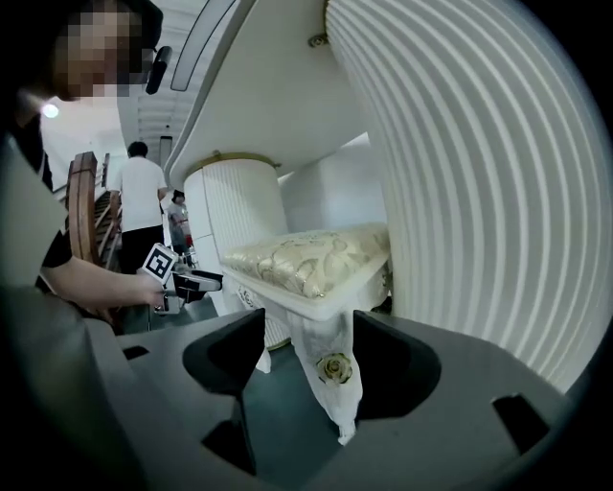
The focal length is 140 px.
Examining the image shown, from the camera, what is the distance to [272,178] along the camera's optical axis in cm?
53.6

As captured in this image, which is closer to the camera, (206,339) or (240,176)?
(206,339)

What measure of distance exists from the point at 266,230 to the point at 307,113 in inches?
15.44

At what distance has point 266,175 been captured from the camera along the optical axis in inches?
20.07

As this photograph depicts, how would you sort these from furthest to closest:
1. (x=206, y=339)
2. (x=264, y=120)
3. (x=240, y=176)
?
(x=240, y=176), (x=264, y=120), (x=206, y=339)

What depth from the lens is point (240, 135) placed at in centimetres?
34.9

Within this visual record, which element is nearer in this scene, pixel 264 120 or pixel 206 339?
pixel 206 339

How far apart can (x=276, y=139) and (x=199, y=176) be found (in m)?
0.281

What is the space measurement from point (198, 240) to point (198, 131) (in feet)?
1.049

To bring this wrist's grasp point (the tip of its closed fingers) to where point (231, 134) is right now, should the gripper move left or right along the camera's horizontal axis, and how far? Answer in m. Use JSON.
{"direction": "left", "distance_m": 0.212}

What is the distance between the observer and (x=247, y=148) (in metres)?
0.419

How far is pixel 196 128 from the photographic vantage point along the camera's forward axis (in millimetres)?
258

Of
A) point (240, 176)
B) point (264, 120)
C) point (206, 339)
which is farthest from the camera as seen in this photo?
point (240, 176)

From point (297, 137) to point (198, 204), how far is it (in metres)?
0.399

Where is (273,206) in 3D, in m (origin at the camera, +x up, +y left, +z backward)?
(0.135, 0.128, -0.526)

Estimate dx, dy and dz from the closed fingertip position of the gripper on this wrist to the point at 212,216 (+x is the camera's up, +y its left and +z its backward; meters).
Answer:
(0.135, 0.290, -0.293)

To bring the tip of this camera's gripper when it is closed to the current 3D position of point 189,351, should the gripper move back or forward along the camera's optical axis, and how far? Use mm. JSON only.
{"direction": "back", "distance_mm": 68}

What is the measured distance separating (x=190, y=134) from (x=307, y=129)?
0.354 meters

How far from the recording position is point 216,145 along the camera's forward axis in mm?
349

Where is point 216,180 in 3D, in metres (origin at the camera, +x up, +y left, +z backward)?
(0.199, 0.291, -0.400)

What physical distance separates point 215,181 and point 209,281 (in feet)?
1.035

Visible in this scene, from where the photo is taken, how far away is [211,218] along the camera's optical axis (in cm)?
39.9

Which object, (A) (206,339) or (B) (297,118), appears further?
(B) (297,118)

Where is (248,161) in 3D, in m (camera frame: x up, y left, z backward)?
(0.286, 0.208, -0.451)

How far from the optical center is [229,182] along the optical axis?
1.378 ft

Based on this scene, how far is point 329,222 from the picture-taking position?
68.0 centimetres

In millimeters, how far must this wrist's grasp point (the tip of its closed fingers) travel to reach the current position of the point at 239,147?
516
